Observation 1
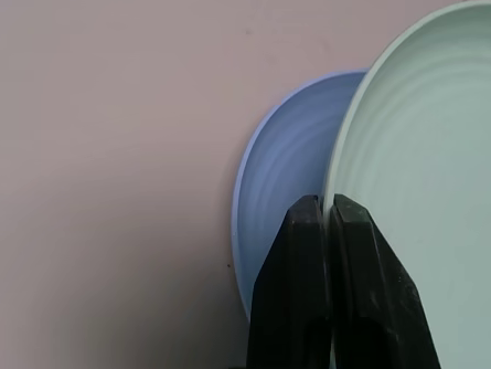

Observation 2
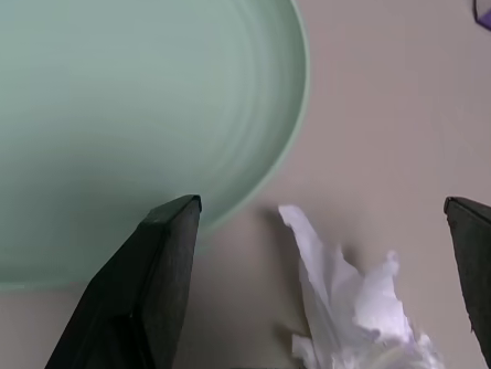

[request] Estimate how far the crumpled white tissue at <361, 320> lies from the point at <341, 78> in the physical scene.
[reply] My estimate is 13 cm.
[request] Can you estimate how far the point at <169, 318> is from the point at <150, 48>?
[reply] Best guess: 13 cm.
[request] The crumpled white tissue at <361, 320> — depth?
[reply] The depth is 15 cm.
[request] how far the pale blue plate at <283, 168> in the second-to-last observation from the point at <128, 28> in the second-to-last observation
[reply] roughly 12 cm
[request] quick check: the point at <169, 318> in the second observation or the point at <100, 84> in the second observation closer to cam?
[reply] I'd say the point at <169, 318> in the second observation.
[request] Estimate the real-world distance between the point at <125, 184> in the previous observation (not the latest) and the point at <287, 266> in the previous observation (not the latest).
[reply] My estimate is 13 cm.
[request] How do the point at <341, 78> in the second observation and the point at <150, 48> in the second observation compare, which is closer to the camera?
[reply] The point at <150, 48> in the second observation is closer to the camera.
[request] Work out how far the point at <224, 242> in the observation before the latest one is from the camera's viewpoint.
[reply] Estimated at 20 cm.
